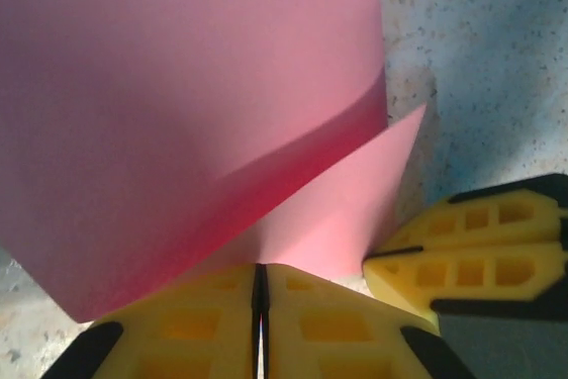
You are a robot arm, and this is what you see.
The creased pink sheet at pixel 158,62 is at a depth of 8.3 cm.
Compared with the jaws, the creased pink sheet at pixel 158,62 is off to the left.
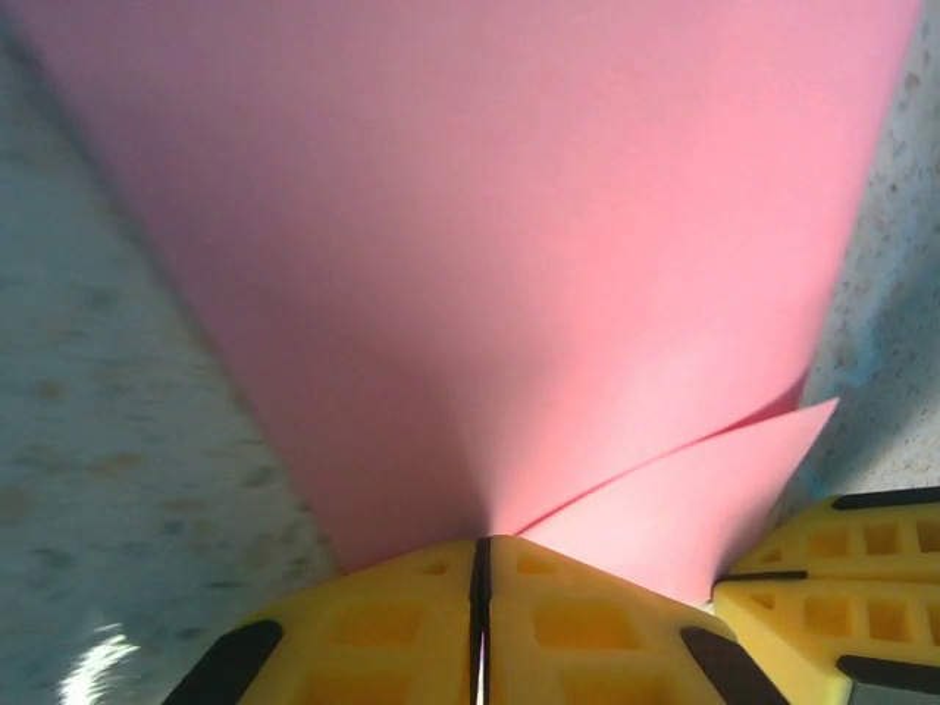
The pink paper at pixel 670,522 is at a depth of 12.2 cm.
Compared with the jaws, the pink paper at pixel 670,522 is off to the right.
